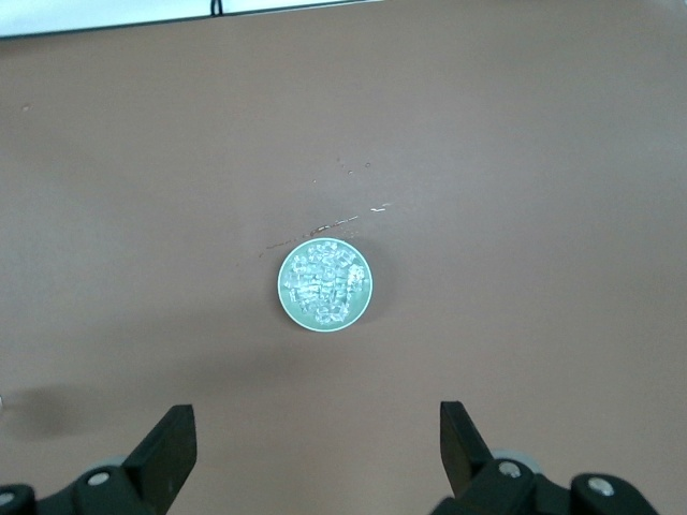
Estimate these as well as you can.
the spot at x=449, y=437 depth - 5.3 in
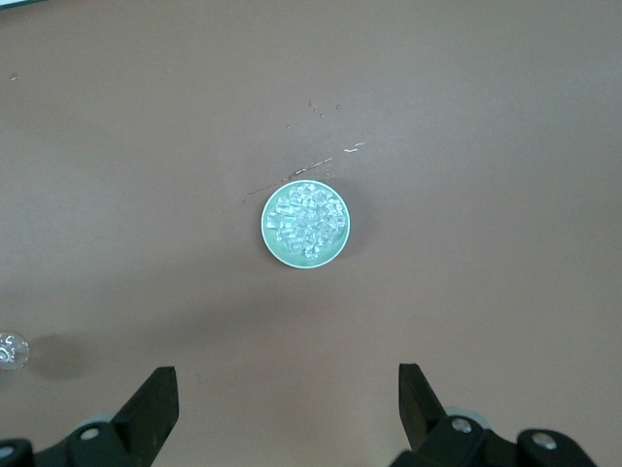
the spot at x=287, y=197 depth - 23.0 in
